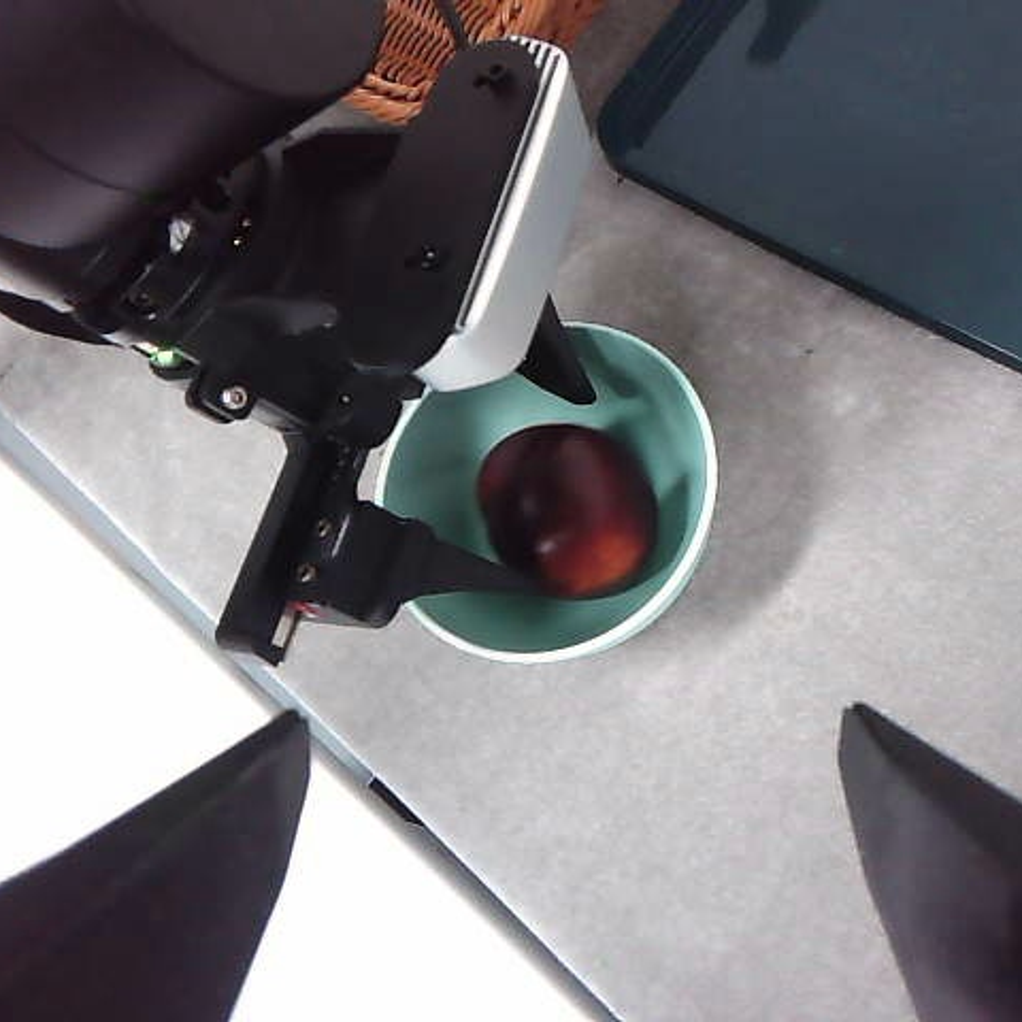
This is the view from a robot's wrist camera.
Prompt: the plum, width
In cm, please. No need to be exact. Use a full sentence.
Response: The span of the plum from edge to edge is 6 cm.

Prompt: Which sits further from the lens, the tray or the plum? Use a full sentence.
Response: Comparing how far the plum and the tray are from the camera, the farther is the tray.

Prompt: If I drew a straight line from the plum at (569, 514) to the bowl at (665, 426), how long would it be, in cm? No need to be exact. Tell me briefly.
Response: Straight-line distance, the plum to the bowl: 6 cm.

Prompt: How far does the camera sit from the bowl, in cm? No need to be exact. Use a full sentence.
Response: The range from the camera to the bowl is 34 cm.

